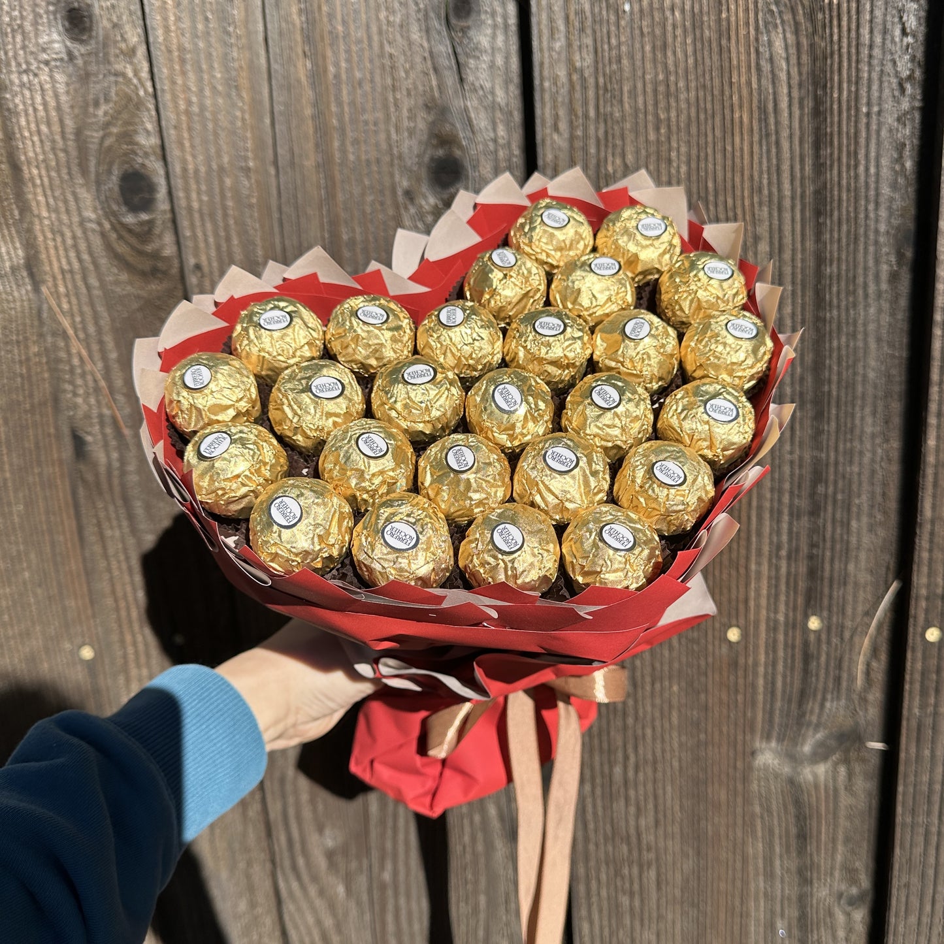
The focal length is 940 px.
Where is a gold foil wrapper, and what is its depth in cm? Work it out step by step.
Position in the image: (300, 526)
Edges: (249, 523), (353, 528)
Size in the image = √((353 − 249)² + (528 − 523)²) = 104 px
Real size ≈ 3.1 cm
Distance from the camera = focal length × real size / size in the image = 940 × 3.1 / 104 = 28.0 cm
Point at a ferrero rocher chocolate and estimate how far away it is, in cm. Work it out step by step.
Position in the image: (610, 549)
Edges: (561, 540), (661, 558)
Size in the image = √((661 − 561)² + (558 − 540)²) = 102 px
Real size ≈ 3.0 cm
Distance from the camera = focal length × real size / size in the image = 940 × 3.0 / 102 = 27.6 cm
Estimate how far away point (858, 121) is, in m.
0.355
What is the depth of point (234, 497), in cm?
28.8
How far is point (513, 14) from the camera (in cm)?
35.8
